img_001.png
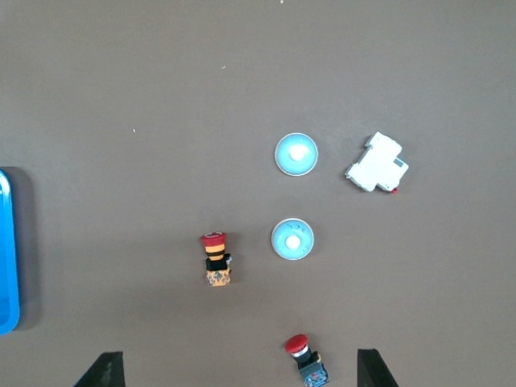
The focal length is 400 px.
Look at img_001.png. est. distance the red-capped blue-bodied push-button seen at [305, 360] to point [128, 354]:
28.6 centimetres
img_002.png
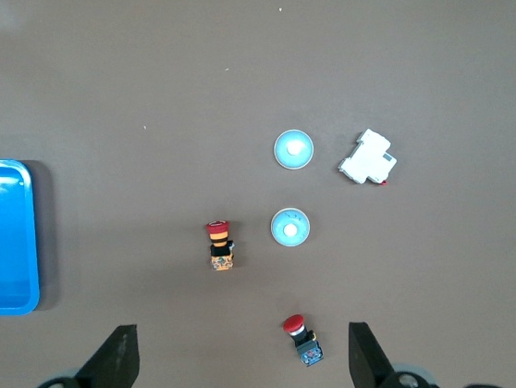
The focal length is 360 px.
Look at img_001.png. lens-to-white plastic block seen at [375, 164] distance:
56.2 centimetres
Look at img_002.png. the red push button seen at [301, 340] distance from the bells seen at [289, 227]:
19.4 centimetres
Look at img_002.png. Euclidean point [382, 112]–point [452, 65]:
13.1 centimetres
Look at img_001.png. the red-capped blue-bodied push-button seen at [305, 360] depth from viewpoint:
59.2 centimetres
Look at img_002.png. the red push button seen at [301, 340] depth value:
59.1 centimetres
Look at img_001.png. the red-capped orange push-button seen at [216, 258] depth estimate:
59.1 centimetres
